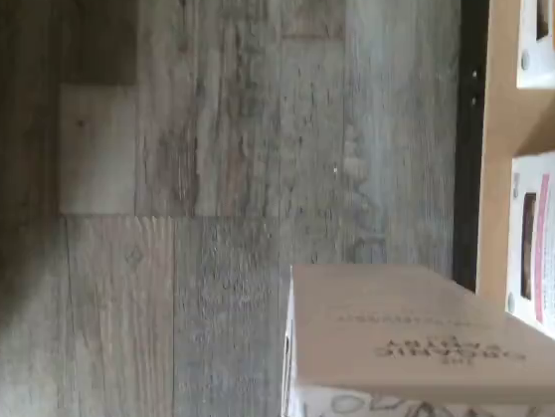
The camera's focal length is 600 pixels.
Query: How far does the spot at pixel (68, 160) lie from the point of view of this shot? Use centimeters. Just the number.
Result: 50.5
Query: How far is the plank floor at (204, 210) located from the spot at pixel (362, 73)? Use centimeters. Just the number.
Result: 17.7
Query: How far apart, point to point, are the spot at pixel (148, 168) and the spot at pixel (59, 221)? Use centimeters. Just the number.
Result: 8.7
